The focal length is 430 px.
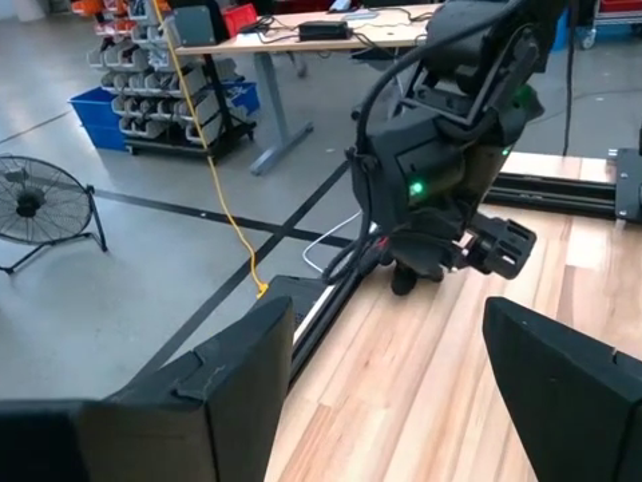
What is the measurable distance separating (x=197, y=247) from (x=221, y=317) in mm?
588

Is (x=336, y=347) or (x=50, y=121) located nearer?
(x=336, y=347)

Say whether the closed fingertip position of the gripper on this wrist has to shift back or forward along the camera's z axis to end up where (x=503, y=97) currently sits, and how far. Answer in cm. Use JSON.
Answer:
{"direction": "forward", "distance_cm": 16.5}

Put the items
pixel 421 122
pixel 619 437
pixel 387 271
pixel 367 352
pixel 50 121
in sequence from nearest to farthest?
pixel 619 437 < pixel 421 122 < pixel 367 352 < pixel 387 271 < pixel 50 121

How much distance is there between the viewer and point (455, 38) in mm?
279

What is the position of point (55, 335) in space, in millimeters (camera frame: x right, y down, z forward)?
(-1141, 408, 1939)

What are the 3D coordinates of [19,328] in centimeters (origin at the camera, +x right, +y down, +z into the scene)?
(-134.2, 39.3, 201.6)

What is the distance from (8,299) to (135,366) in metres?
0.979

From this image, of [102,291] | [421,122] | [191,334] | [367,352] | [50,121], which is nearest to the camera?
[421,122]

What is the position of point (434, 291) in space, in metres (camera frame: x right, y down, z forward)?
(0.149, 0.066, 0.556)

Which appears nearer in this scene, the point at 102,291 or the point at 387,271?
the point at 387,271

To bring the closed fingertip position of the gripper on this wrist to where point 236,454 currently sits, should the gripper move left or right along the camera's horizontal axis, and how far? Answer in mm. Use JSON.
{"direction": "left", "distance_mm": 32}

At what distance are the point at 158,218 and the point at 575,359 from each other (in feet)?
8.877

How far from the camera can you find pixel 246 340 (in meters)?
0.081

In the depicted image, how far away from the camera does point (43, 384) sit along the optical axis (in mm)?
1714

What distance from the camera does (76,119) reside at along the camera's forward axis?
4235mm

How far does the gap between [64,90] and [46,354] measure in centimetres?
385.5

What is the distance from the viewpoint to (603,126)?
2.519m

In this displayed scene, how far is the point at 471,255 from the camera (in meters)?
0.411

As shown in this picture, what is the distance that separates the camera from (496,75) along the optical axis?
270 millimetres

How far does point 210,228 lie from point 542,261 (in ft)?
6.735

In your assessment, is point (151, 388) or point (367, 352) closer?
point (151, 388)

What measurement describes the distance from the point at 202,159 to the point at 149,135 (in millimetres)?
450

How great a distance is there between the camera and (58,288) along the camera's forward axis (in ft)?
7.257

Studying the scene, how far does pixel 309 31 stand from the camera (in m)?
2.103

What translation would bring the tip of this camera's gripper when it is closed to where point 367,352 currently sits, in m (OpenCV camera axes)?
(0.036, 0.110, 0.391)

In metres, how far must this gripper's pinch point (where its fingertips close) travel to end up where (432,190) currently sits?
0.214
